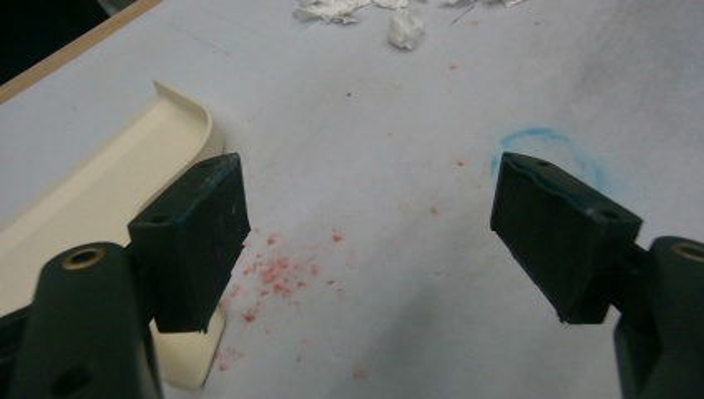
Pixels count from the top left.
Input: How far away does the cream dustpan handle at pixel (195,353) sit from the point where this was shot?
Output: 147mm
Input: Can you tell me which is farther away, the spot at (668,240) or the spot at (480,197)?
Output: the spot at (480,197)
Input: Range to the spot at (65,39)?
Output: 1343mm
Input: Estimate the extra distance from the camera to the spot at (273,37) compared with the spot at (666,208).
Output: 133mm
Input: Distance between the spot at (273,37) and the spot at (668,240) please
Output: 269mm
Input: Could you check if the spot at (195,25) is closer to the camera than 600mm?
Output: yes
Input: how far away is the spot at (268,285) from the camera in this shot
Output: 159mm
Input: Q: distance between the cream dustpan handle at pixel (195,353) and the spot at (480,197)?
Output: 139mm
